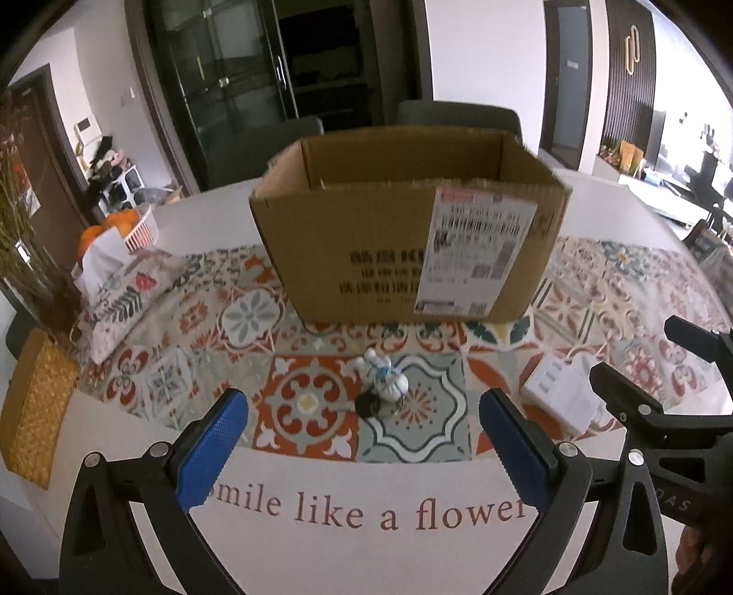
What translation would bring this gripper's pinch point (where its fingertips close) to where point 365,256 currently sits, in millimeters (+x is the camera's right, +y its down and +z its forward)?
(2, -77, 85)

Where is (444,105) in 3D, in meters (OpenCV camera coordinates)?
(0.228, -0.578, 0.613)

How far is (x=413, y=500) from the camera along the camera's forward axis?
0.582 ft

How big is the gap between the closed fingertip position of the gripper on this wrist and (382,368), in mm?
98

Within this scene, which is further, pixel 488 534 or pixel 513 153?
pixel 513 153

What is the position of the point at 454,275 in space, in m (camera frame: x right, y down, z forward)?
(0.075, -0.029, 0.224)

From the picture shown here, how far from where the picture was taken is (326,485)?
0.19 meters

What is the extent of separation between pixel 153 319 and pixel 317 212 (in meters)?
0.34

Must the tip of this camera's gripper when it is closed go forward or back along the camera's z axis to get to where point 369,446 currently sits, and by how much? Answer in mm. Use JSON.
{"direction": "forward", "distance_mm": 80}

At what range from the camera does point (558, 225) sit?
17.1 cm

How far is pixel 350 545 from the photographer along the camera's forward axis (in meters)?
0.16

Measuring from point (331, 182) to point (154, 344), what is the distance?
321 mm

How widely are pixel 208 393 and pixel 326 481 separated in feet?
0.51

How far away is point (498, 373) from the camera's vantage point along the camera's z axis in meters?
0.23

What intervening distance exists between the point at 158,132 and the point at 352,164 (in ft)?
5.79

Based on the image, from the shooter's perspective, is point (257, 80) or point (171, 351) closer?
point (171, 351)

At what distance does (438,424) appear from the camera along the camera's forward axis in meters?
0.21

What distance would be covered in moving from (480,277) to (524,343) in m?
0.09

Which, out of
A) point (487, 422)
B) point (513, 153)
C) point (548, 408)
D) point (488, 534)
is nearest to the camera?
point (487, 422)

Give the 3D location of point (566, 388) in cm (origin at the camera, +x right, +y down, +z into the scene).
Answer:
(17.9, 6.9, 19.5)

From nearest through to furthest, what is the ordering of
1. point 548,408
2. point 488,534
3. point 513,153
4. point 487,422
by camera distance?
point 487,422 → point 488,534 → point 548,408 → point 513,153

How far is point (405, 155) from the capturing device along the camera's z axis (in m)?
0.28

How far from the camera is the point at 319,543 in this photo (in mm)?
161

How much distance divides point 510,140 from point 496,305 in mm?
178

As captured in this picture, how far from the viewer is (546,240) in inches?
7.21

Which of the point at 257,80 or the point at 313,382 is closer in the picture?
the point at 313,382

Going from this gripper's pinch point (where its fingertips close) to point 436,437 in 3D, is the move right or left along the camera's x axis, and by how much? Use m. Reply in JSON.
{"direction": "right", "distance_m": 0.060}
